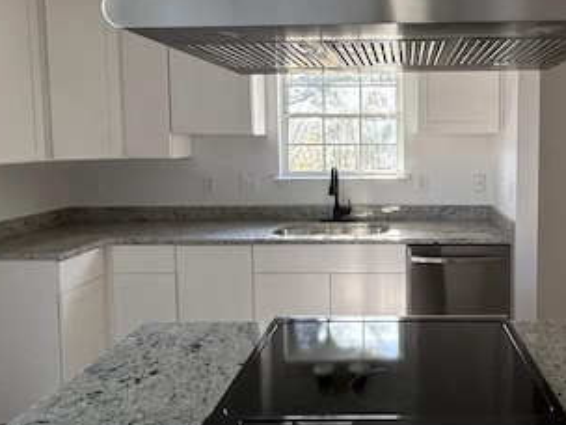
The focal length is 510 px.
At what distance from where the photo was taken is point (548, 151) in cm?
322

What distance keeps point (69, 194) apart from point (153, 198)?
22.8 inches

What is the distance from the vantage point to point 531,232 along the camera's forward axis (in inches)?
106

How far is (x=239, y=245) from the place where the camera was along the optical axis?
10.4 feet

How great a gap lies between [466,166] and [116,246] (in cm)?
228

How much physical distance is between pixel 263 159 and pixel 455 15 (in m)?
2.97

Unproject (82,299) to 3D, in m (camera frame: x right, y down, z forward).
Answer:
(-1.04, 0.46, 3.20)

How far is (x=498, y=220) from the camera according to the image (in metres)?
3.21

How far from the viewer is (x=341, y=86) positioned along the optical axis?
359cm

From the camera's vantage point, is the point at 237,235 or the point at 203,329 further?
the point at 237,235

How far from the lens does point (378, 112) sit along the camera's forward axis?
3.55 metres

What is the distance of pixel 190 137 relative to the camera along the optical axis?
12.5 ft

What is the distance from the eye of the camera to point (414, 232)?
3.10 metres

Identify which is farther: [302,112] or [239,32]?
[302,112]

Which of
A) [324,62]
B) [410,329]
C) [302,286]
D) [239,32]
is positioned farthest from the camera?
[302,286]

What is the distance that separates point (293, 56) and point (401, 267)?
1.98 metres

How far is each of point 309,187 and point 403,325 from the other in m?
2.23

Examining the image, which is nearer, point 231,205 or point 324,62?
point 324,62

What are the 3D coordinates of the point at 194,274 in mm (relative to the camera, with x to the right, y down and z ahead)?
(-474, 351, 3260)

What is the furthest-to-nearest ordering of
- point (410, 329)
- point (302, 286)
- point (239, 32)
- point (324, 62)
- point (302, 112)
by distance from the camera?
point (302, 112) > point (302, 286) > point (410, 329) > point (324, 62) > point (239, 32)

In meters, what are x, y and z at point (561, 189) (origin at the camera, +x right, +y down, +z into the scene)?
(1.93, -0.16, 3.24)

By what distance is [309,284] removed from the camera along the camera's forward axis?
3.10m

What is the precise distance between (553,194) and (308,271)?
177cm
